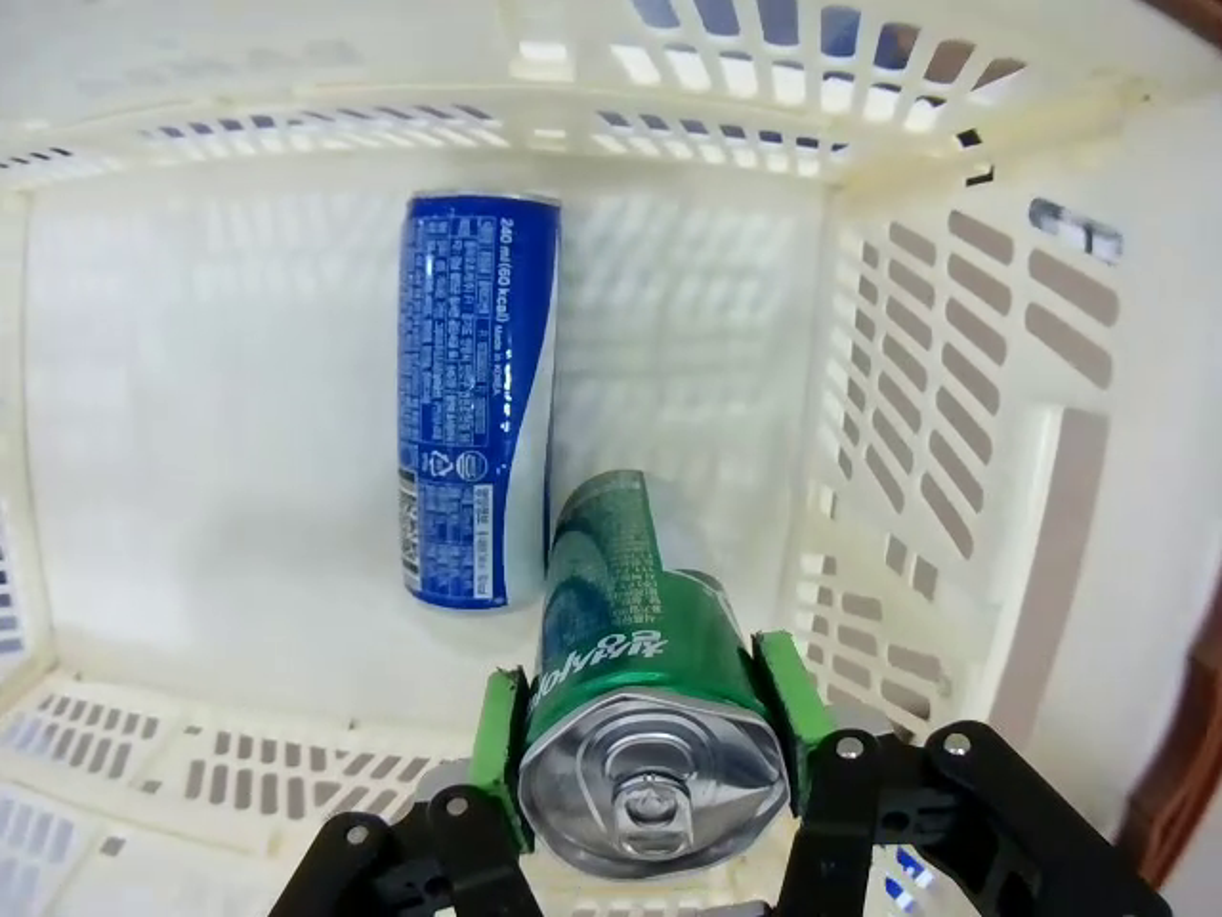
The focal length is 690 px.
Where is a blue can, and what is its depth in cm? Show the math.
Location: (474, 392)
Opposite edges: (450, 609), (484, 196)
Size in the image = sqrt((484 - 450)**2 + (609 - 196)**2) = 414 px
Actual size ~ 12.8 cm
Depth = focal length * actual size / size in the image = 690 * 12.8 / 414 = 21.3 cm
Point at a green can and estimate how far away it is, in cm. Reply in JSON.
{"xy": [640, 650], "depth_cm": 11.7}
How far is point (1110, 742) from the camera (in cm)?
9.1
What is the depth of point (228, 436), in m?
0.24
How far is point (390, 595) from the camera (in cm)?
26.3
